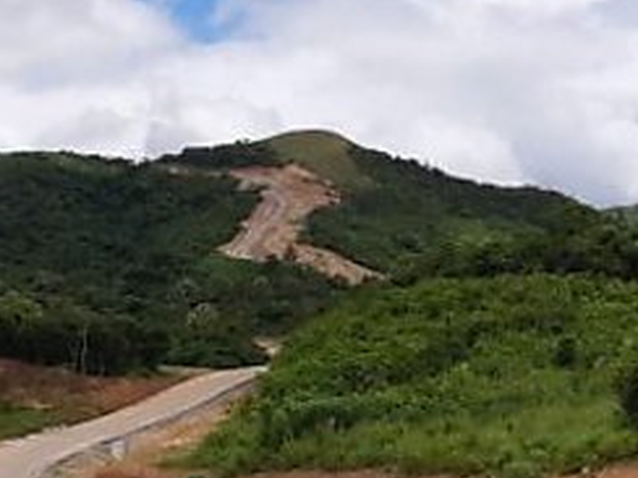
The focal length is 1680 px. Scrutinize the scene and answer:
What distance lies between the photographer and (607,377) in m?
40.8

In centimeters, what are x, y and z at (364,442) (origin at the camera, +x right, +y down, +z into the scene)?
(116, 515, 4273)

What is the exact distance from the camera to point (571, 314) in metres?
57.1

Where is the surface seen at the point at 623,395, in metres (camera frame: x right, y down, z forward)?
(6.15, 3.16, 34.06)

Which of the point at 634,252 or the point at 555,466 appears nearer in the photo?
the point at 555,466

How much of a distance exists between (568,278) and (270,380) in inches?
571

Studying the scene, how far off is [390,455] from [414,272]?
35.1 metres

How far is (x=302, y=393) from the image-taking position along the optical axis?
52.6 m

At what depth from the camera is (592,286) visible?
6451 centimetres

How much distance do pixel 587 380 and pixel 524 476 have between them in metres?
9.75

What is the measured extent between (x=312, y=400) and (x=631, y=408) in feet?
54.3

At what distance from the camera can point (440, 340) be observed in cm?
5580

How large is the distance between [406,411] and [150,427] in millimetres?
26184

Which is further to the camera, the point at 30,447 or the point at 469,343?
the point at 30,447

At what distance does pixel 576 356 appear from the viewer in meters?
48.6

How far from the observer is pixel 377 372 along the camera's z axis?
176 ft

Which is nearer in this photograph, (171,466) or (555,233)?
(171,466)

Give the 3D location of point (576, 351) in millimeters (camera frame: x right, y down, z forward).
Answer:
(7484, 3258, 48984)

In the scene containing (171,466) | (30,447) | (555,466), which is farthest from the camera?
(30,447)

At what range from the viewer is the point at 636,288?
6354 cm

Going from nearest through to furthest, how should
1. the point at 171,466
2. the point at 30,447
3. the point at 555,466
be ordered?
the point at 555,466 < the point at 171,466 < the point at 30,447

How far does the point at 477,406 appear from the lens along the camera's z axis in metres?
43.6

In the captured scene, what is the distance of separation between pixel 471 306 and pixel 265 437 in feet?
52.5
